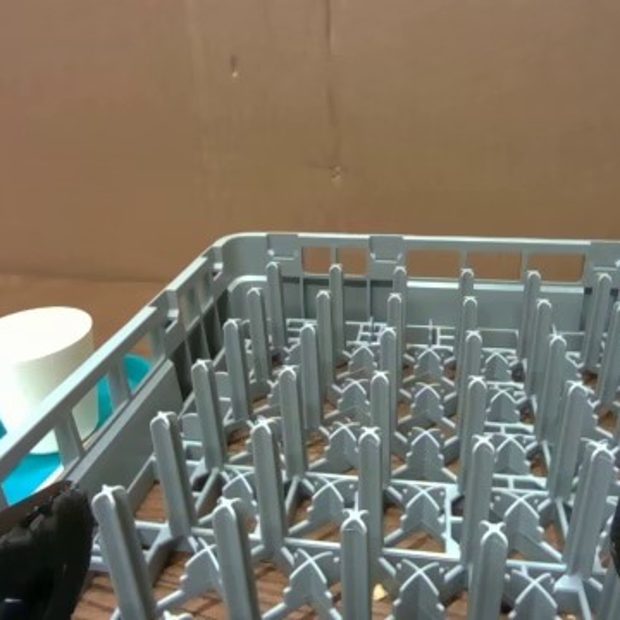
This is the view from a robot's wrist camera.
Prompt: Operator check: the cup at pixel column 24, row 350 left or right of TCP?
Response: left

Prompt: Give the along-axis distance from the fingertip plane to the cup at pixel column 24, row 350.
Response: approx. 24.4 centimetres

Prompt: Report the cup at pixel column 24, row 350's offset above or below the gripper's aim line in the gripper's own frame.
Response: down by 10.4 centimetres

